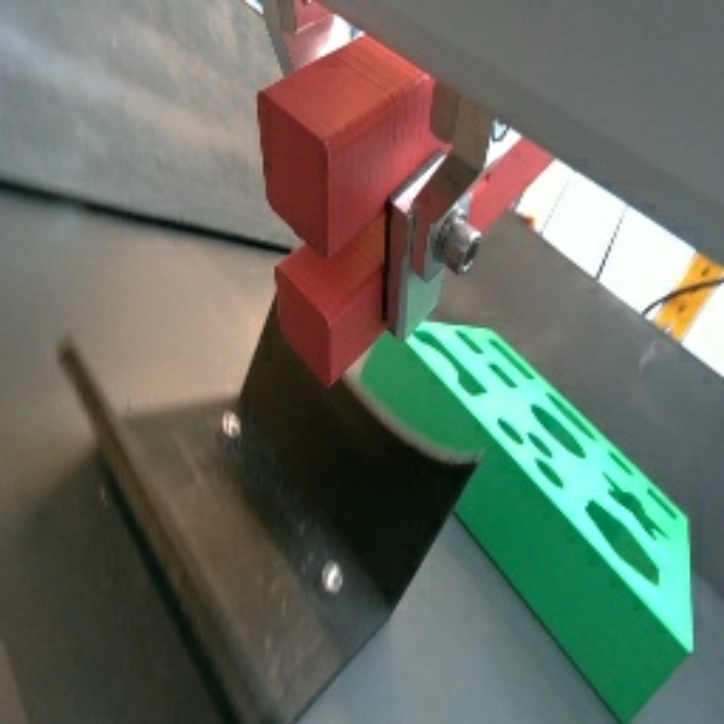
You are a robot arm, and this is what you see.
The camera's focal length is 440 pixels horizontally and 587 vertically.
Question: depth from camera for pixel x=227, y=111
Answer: 0.428 m.

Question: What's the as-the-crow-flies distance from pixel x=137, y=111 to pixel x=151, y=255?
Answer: 0.099 m.

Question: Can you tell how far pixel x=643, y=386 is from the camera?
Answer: 0.511 m.

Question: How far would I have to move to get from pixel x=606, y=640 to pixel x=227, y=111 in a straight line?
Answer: 0.440 m.

